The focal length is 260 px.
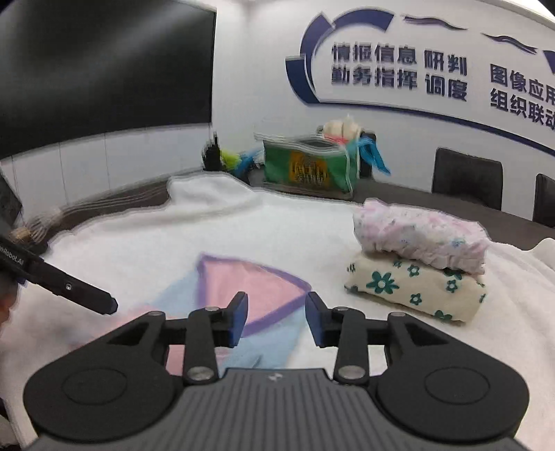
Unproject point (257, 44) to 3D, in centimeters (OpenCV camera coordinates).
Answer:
(-24.1, -230.6, 251.7)

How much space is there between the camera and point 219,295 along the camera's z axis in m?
0.289

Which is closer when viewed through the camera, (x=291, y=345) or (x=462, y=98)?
(x=291, y=345)

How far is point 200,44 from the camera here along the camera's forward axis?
6.720 feet

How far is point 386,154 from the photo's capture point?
7.516 ft

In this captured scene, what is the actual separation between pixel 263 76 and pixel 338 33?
1024 millimetres

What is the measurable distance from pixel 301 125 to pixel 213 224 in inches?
97.27

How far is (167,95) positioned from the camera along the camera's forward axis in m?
1.971

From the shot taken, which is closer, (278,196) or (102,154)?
(278,196)

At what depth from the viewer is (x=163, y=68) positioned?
183.0 cm

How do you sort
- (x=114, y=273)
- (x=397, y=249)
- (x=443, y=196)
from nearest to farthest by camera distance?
(x=397, y=249), (x=114, y=273), (x=443, y=196)

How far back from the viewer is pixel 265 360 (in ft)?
0.675

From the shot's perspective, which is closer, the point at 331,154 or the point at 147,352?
the point at 147,352

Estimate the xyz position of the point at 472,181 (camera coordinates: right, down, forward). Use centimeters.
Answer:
(116.1, -31.5, 119.3)

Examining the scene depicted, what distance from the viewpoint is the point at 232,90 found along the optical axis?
2608 mm

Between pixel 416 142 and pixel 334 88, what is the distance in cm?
99.1

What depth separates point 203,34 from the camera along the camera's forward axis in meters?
2.017

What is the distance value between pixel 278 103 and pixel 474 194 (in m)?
2.250

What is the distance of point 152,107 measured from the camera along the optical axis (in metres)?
1.893

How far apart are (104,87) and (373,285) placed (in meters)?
2.249

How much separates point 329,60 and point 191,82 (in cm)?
142.8

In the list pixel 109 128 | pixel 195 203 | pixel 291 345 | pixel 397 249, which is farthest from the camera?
pixel 109 128

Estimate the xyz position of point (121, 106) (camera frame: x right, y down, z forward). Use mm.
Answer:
(-1273, -1054, 1646)
